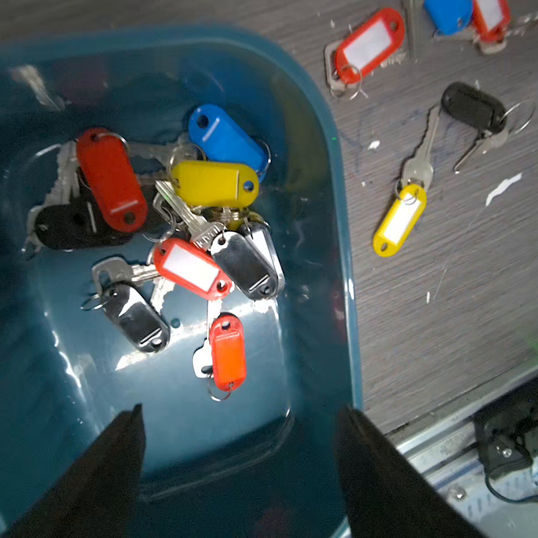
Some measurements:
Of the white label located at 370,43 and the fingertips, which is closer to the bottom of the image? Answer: The fingertips are closer to the bottom edge than the white label located at 370,43.
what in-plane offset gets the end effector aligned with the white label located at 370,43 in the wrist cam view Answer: Go 3.2 in right and 4.5 in up.
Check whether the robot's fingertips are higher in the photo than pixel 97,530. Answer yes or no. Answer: Yes.
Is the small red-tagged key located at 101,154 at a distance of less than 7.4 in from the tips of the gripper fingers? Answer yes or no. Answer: Yes
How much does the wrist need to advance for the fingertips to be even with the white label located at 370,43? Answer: The white label located at 370,43: 5.7 in.
